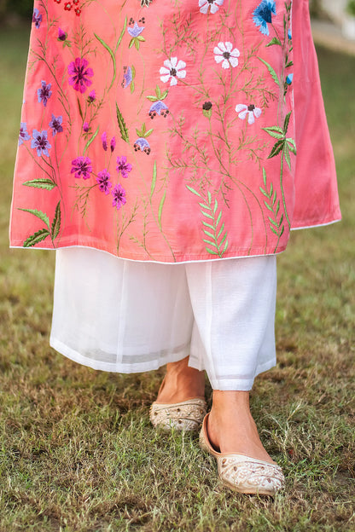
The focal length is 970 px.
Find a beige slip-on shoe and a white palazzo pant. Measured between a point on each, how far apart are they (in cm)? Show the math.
Beige slip-on shoe: at (244, 470), depth ≈ 175.4 cm
White palazzo pant: at (166, 314), depth ≈ 194.7 cm
Difference across the image ≈ 30.8 cm
Depth difference = 194.7 - 175.4 = 19.3 cm
Straight-line distance = √(difference across the image² + depth difference²) = √(30.8² + 19.3²) = 36.3 cm
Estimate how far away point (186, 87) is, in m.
1.701
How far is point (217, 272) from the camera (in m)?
1.778
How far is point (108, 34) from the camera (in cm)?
175.7
